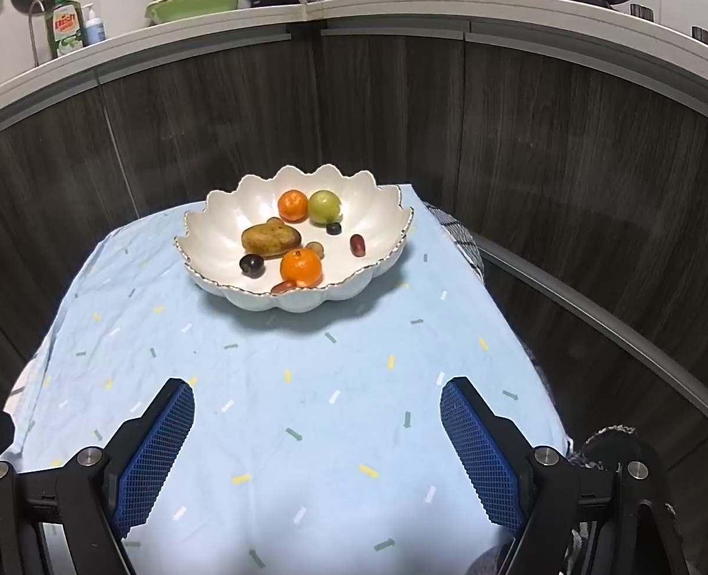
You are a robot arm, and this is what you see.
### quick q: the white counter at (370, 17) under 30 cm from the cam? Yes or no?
No.

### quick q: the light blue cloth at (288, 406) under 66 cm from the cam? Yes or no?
Yes.

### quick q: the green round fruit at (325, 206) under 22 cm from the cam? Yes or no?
No.

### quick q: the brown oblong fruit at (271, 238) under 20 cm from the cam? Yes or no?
No.

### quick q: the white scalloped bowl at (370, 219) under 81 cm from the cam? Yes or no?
Yes.

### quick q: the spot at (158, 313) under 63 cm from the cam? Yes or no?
Yes.

